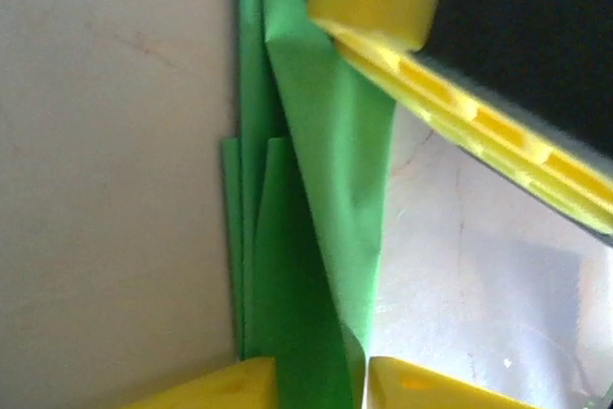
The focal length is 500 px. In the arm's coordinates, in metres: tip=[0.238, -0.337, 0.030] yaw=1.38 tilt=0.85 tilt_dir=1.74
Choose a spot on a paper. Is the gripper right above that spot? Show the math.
Paper: pixel (315, 211)
Where the gripper would land: (297, 369)
Error right in the picture ≈ 0.003 m
Error up in the picture ≈ 0.032 m
Picture right, in the arm's axes = (cos(yaw), sin(yaw)) = (cos(1.38), sin(1.38)) = (0.190, 0.982)
Picture up, in the arm's axes = (-sin(yaw), cos(yaw)) = (-0.982, 0.190)
Move = error right × picture right + error up × picture up = 0.003 × (0.190, 0.982) + 0.032 × (-0.982, 0.190) = (-0.031, 0.009) m
New position = tip + move = (0.238, -0.337) + (-0.031, 0.009) = (0.207, -0.328) m
Length of the move = √((-0.031)² + 0.009²) = 0.032 m
Lined up (within 0.02 m)? 0.032 ≥ 0.02, so no
